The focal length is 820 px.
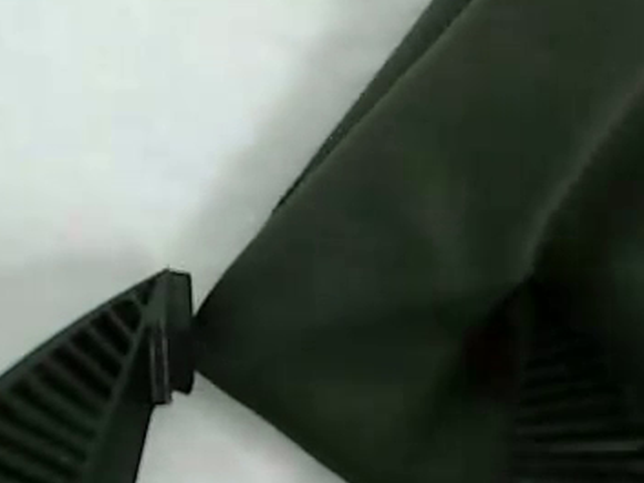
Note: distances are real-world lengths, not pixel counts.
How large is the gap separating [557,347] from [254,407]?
0.04 metres

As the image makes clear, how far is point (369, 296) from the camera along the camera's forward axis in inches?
4.84

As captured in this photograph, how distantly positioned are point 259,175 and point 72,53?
0.03 metres

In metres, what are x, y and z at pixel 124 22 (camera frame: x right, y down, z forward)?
(-0.028, -0.032, 0.115)

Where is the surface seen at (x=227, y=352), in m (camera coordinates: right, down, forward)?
(-0.014, 0.017, 0.124)

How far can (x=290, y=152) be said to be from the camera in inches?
4.82

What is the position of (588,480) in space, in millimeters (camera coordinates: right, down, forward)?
(27, 24, 91)

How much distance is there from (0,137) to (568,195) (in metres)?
0.08

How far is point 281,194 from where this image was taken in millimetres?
124

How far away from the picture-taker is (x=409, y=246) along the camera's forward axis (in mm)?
122

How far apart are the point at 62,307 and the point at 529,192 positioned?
0.234 ft

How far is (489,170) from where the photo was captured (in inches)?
4.73

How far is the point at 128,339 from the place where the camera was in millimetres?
111

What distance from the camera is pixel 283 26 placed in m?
0.12

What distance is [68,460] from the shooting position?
3.58 inches

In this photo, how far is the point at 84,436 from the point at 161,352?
0.072ft

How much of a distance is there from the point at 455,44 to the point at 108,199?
0.06 m

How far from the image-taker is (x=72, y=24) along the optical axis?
0.374 feet
